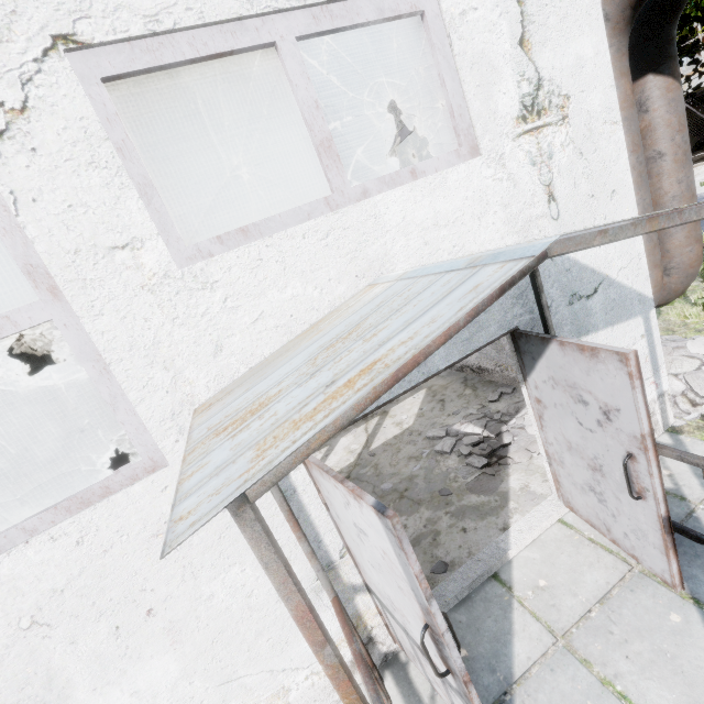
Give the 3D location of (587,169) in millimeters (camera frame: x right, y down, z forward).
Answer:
(2385, -1840, 3559)

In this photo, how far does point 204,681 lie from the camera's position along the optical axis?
2.70m

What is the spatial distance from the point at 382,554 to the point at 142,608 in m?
1.77

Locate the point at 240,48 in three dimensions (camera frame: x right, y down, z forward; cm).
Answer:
(-75, -204, 237)

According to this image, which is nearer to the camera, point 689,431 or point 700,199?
point 689,431

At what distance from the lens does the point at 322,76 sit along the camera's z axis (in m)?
7.21

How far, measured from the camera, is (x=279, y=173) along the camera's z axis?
40.4 ft

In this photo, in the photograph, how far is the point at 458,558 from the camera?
153 inches

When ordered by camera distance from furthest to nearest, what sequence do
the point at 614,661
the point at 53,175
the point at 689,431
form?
the point at 689,431 > the point at 614,661 > the point at 53,175

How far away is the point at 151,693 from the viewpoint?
257 cm

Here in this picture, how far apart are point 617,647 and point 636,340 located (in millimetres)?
3062

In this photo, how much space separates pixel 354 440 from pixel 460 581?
379 centimetres

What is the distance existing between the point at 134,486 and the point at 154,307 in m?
1.22

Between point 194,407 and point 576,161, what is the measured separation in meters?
4.17

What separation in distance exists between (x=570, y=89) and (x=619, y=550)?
446 cm

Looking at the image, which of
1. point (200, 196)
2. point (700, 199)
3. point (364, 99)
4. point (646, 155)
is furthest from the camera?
point (700, 199)

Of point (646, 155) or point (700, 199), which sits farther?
point (700, 199)

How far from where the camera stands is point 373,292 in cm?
242

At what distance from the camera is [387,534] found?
191 centimetres

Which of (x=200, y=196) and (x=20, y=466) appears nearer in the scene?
(x=20, y=466)

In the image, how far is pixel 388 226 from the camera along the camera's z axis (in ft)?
9.34

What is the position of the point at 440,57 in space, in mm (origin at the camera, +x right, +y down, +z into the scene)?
(727, -2416, 2891)

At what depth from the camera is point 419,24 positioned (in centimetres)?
290
